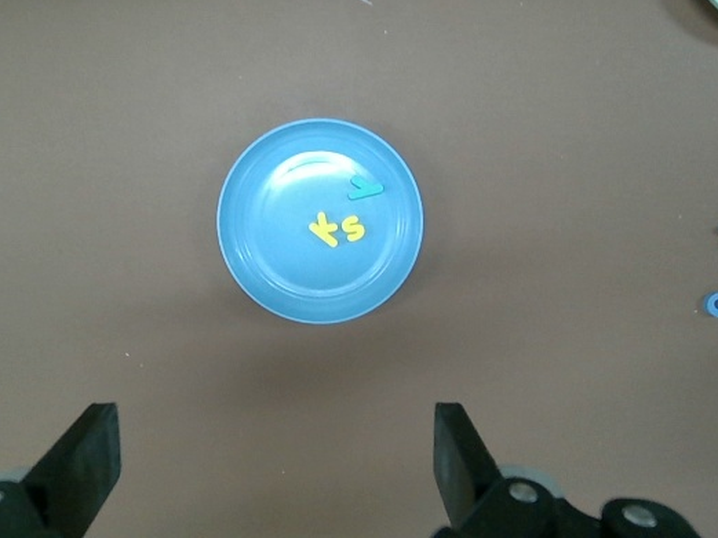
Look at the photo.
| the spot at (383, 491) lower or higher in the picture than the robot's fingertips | lower |
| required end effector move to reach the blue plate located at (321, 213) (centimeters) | right 2.0, up 3.0 and forward 36.9 |
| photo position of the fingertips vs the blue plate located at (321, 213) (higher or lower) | lower |
